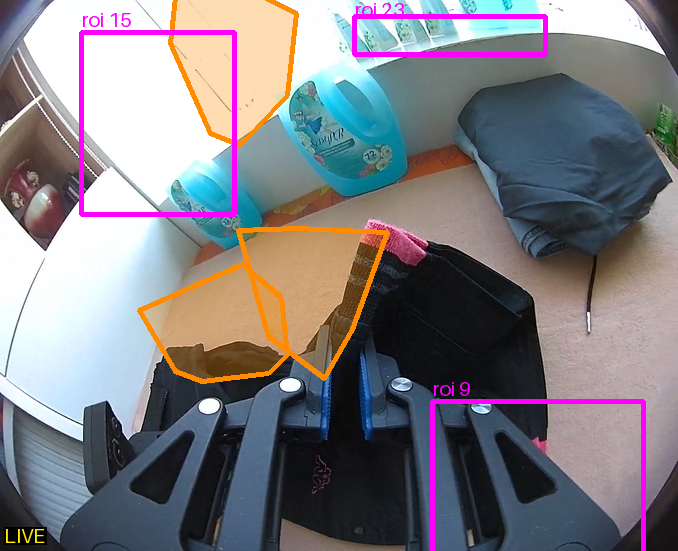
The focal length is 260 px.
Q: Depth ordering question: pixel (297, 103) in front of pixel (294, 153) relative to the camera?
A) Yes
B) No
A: A) Yes
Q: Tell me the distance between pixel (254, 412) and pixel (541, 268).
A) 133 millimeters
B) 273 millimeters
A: B) 273 millimeters
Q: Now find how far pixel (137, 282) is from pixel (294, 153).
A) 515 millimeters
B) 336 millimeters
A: A) 515 millimeters
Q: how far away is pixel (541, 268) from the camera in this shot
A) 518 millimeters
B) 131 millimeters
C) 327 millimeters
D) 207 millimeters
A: D) 207 millimeters
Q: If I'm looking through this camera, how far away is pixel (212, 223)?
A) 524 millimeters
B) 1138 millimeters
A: A) 524 millimeters
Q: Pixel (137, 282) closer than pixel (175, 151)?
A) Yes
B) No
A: A) Yes
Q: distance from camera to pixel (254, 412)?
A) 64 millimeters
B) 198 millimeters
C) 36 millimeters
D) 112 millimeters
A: A) 64 millimeters
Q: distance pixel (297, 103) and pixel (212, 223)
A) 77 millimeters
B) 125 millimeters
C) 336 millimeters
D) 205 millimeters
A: C) 336 millimeters
